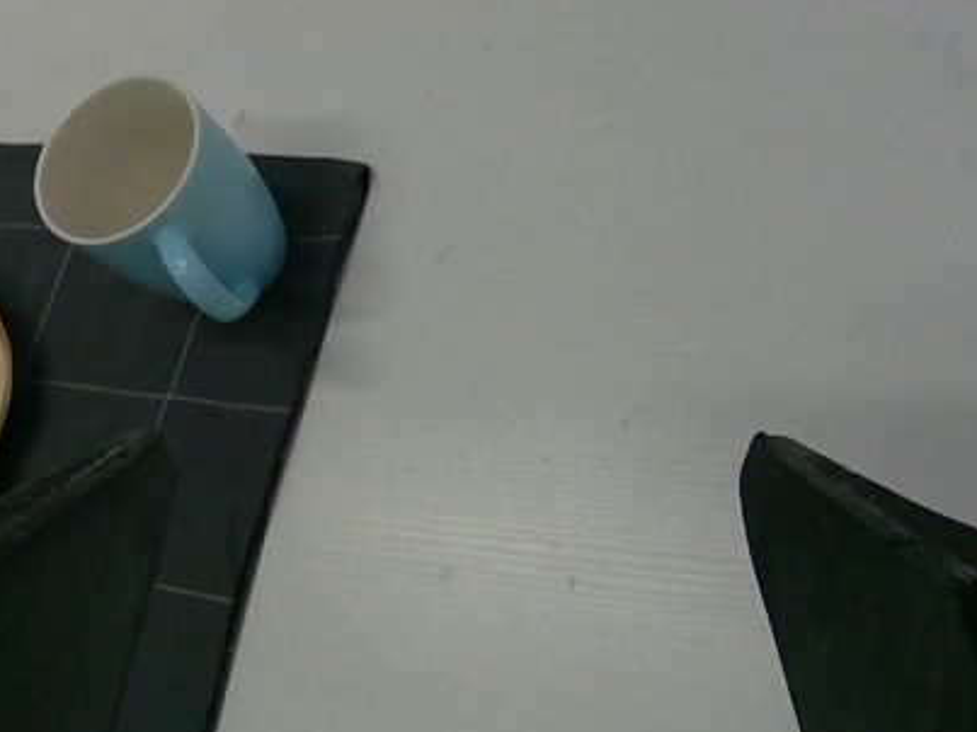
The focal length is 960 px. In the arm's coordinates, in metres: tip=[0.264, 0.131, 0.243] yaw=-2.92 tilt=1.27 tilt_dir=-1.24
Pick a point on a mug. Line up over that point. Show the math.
Mug: at (144, 183)
Where the gripper would land: (662, 607)
Error right in the image ≈ -0.213 m
Error up in the image ≈ 0.188 m
Image right, in the arm's axes = (cos(yaw), sin(yaw)) = (cos(-2.92), sin(-2.92)) = (-0.976, -0.220)
Image up, in the arm's axes = (-sin(yaw), cos(yaw)) = (0.220, -0.976)
Move = error right × image right + error up × image up = -0.213 × (-0.976, -0.220) + 0.188 × (0.220, -0.976) = (0.249, -0.137) m
Goal = tip + move = (0.264, 0.131) + (0.249, -0.137) = (0.513, -0.006) m
Length of the move = √(0.249² + (-0.137)²) = 0.284 m
Lined up already (within 0.02 m)? 0.284 ≥ 0.02, so no
